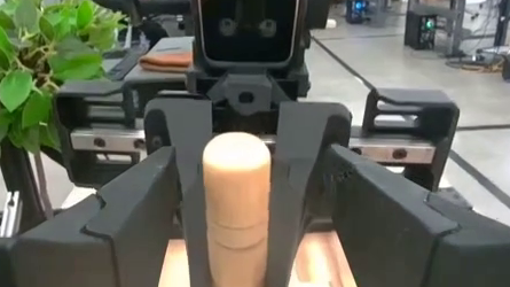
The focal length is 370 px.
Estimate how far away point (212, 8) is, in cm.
15.8
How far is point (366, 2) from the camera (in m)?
6.297
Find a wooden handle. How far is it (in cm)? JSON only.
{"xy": [237, 158], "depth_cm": 8.6}
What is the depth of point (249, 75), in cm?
16.9
